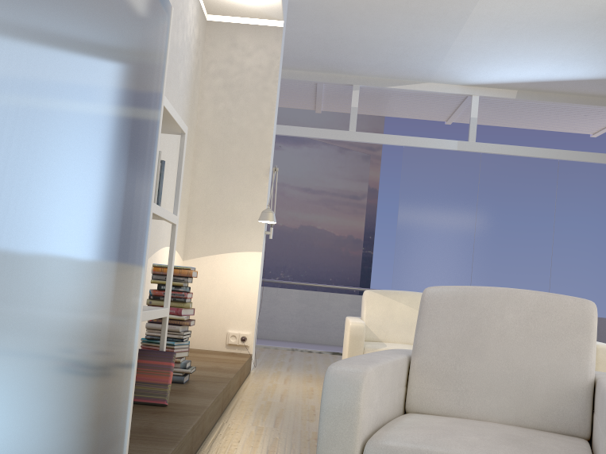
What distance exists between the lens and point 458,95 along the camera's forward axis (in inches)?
366

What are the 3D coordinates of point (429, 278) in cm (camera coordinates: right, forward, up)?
(161, 895, -66)

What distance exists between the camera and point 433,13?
22.8 ft

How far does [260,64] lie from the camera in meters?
6.54

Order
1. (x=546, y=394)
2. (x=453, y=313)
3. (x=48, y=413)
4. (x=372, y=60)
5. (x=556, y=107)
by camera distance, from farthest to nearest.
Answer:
(x=556, y=107), (x=372, y=60), (x=453, y=313), (x=546, y=394), (x=48, y=413)

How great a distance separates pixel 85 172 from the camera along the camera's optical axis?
1.39 m

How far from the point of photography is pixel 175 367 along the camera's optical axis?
419 cm

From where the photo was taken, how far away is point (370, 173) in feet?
55.3

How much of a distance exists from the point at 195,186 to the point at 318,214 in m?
8.91

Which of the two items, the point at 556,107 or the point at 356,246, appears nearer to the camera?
the point at 556,107

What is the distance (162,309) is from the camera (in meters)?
3.37

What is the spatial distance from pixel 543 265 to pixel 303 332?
11.1 ft

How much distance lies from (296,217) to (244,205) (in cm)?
844

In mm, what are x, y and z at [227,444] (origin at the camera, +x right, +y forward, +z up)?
(-366, 3383, -1059)

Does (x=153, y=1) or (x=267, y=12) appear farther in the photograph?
(x=267, y=12)

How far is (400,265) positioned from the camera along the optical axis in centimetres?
897

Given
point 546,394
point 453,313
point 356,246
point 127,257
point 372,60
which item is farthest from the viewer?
point 356,246

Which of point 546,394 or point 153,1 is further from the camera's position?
point 546,394

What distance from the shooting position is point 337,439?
2.05 m

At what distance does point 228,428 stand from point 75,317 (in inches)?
99.2

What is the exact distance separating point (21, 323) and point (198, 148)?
5433 mm

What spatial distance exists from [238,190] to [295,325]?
399cm

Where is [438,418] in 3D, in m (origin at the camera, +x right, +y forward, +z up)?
(0.46, 2.38, -0.65)
